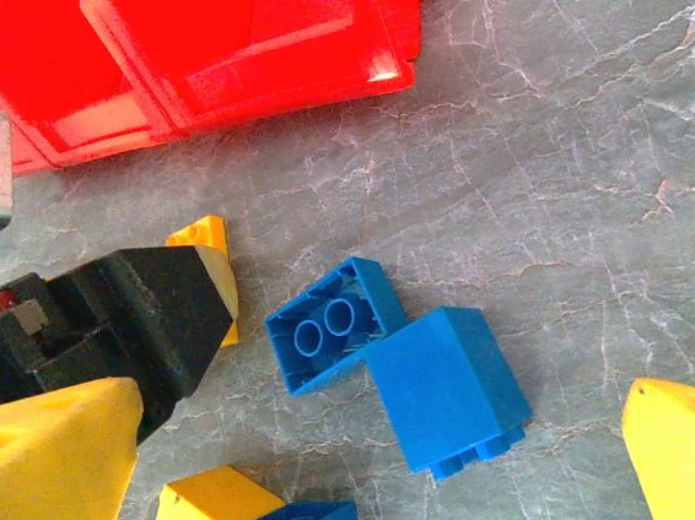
**Seen from the camera, does reaching the yellow lego seen at (217,494) from its right put the hand between the blue lego seen at (454,402) and the yellow lego seen at (217,494)?
A) yes
B) no**
A) yes

**If I put my fingers on the right side of the yellow lego seen at (217,494), from the camera's view, are they between the yellow lego seen at (217,494) and the blue lego seen at (454,402)?
A) yes
B) no**
A) yes

